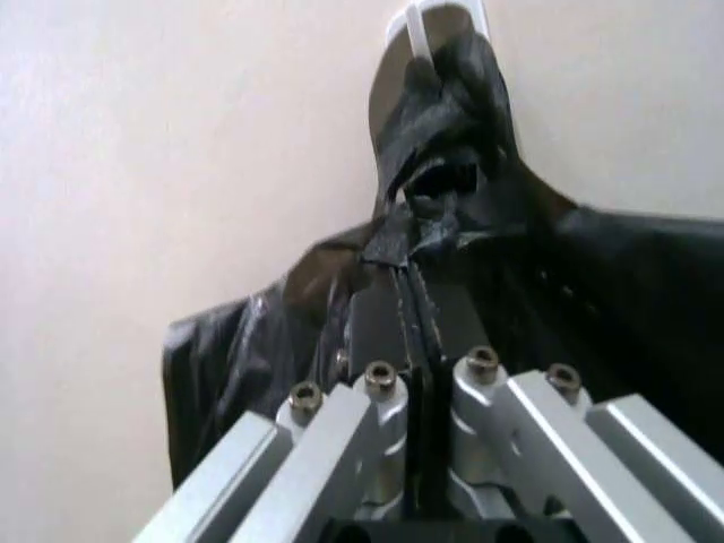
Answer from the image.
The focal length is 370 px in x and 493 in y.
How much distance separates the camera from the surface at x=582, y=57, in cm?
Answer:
16.0cm.
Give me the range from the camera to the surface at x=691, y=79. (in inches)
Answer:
5.7in.
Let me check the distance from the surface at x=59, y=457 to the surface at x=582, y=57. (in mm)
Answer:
463mm.
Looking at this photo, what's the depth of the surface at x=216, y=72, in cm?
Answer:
25.0cm.
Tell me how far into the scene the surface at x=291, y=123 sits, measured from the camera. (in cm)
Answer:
22.0cm.
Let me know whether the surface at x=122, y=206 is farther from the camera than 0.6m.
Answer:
No.
